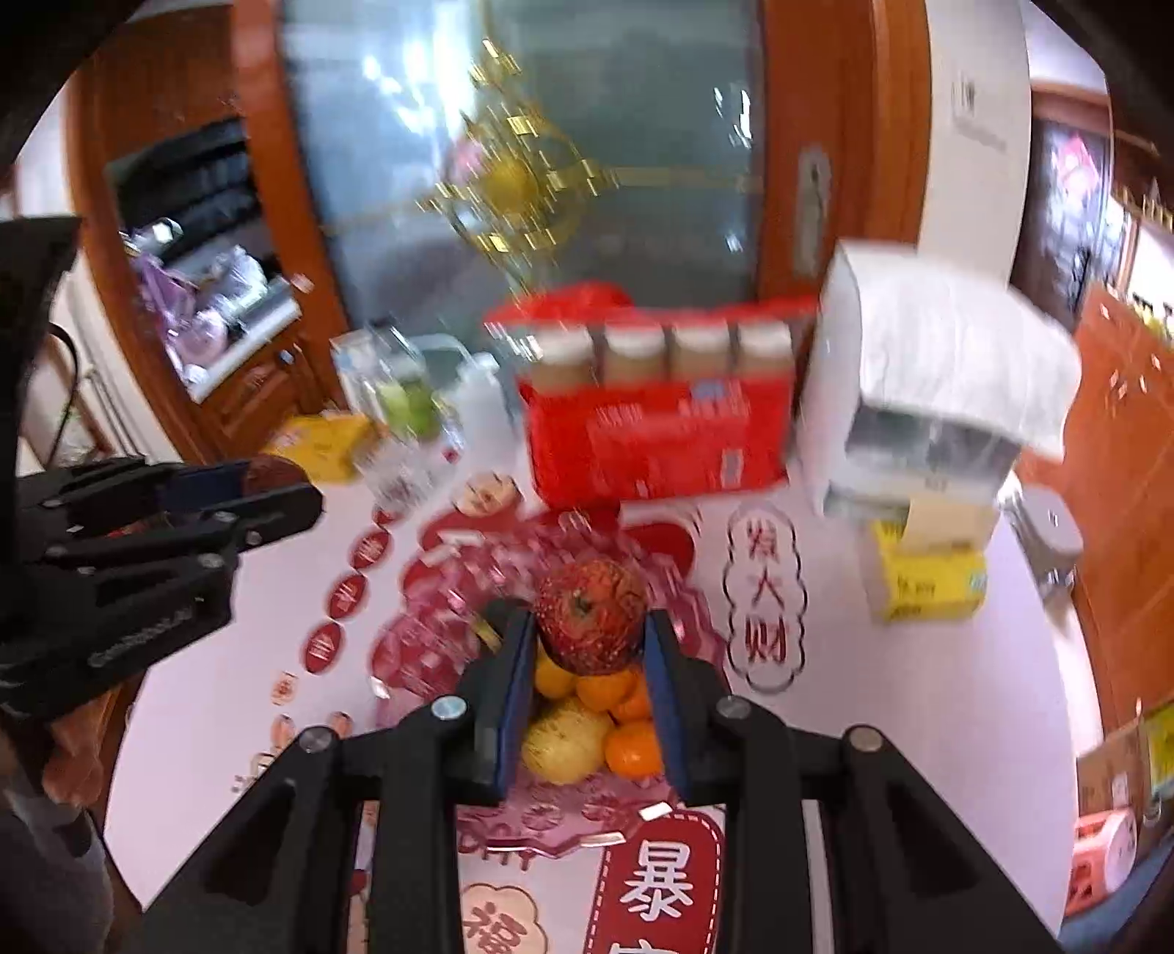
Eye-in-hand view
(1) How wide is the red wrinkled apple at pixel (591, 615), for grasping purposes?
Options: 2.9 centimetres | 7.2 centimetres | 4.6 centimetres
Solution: 2.9 centimetres
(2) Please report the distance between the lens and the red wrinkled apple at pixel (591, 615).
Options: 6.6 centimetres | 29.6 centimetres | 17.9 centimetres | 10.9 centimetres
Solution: 10.9 centimetres
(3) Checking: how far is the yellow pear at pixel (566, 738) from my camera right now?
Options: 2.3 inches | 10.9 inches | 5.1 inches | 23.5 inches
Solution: 10.9 inches
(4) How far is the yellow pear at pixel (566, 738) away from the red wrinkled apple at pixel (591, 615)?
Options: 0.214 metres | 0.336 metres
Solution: 0.214 metres
